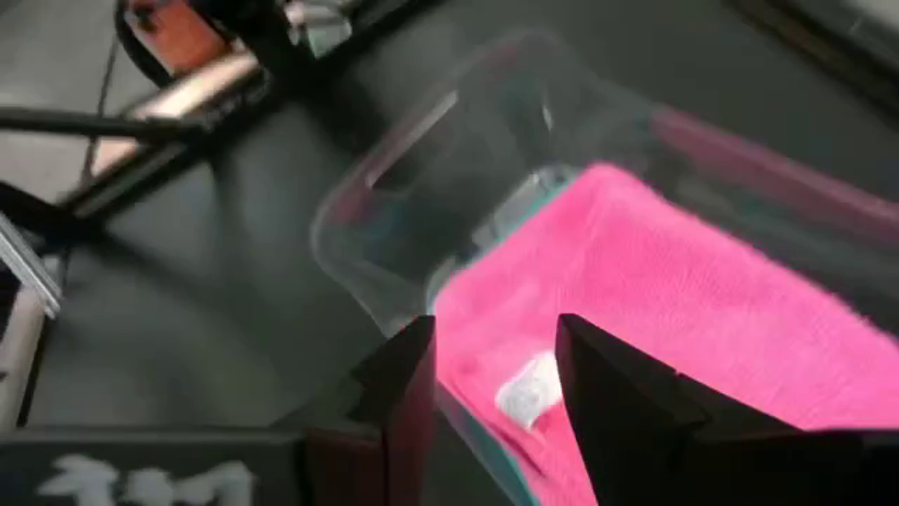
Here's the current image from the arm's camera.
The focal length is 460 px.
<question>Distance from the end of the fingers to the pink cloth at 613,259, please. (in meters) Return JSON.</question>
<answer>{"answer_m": 0.132}</answer>
